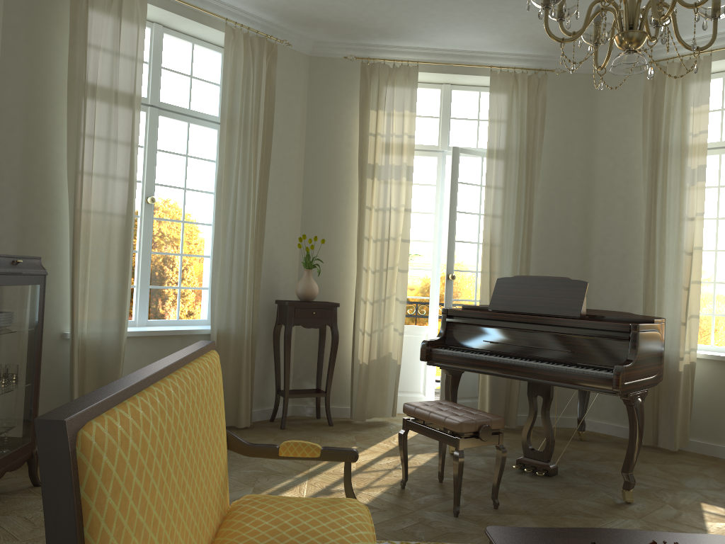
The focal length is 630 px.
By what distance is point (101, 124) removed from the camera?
177 inches

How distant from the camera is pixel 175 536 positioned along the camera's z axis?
59.3 inches

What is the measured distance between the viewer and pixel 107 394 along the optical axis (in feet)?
4.18

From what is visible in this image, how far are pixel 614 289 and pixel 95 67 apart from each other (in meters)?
4.82

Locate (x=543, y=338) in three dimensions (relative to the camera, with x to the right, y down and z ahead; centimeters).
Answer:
(125, 46, 435)

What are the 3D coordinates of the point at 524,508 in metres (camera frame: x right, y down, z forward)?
(0.99, 1.44, 3.83)

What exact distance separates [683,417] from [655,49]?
3.29 meters

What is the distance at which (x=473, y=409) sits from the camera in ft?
13.0

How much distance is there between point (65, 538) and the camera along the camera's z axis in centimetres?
105

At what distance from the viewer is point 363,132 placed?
594cm

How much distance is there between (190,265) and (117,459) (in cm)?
454

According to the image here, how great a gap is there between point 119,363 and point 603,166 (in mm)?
4696

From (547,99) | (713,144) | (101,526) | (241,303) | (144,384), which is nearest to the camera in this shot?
(101,526)

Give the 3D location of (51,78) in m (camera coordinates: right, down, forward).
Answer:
(-2.17, -1.34, 4.37)

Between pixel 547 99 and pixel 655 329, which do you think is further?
pixel 547 99

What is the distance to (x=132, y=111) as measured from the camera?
456 cm

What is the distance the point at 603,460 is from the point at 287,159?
3.80 m

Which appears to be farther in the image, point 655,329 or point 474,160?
point 474,160

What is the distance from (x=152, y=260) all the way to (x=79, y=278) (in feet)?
3.04

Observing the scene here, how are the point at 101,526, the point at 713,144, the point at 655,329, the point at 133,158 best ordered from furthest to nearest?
1. the point at 713,144
2. the point at 133,158
3. the point at 655,329
4. the point at 101,526

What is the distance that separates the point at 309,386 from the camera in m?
6.08

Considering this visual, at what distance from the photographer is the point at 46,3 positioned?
433 cm

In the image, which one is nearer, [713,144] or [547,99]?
[713,144]
